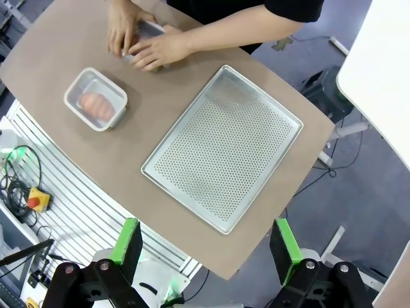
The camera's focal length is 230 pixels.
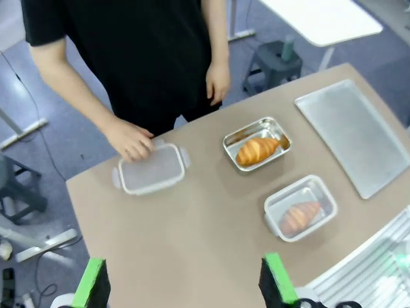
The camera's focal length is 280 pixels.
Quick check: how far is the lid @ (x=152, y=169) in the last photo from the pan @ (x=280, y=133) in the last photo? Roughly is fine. 0.40 m
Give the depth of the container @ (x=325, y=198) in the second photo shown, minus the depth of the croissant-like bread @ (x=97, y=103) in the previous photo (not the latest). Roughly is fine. 0.09 m
